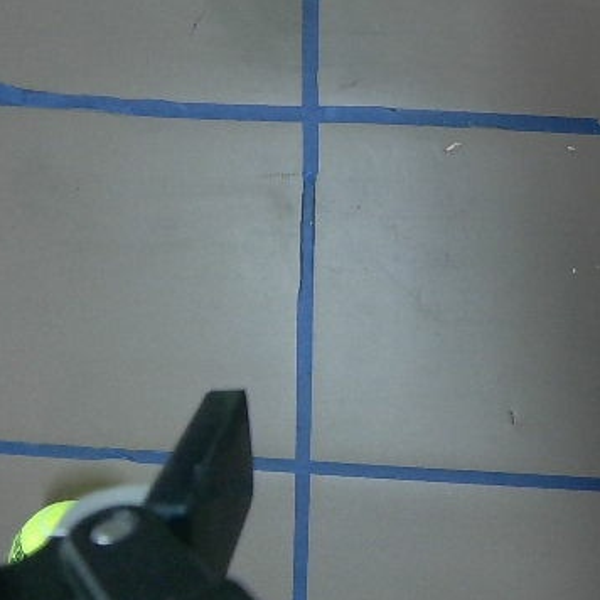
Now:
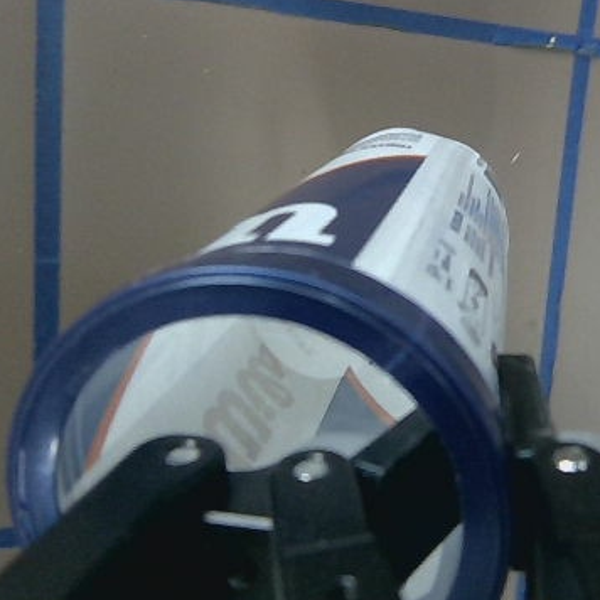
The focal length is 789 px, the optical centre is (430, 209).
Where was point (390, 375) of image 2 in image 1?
out of view
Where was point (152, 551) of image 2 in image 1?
on the gripper
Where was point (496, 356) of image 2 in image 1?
out of view
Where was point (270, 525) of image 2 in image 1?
on the gripper
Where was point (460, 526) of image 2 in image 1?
out of view
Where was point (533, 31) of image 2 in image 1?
out of view
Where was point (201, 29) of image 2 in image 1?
out of view
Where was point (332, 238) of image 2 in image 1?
out of view
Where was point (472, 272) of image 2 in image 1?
out of view
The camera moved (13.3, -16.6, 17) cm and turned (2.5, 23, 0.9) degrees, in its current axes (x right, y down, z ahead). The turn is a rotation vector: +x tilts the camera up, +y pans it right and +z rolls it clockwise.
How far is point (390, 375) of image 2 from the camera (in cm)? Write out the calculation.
Match in image 1: out of view, so can't triangulate
Depth: about 12.4 cm
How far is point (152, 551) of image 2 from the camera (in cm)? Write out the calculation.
Match in image 1: it moves with the camera, so can't triangulate
Depth: about 9.5 cm
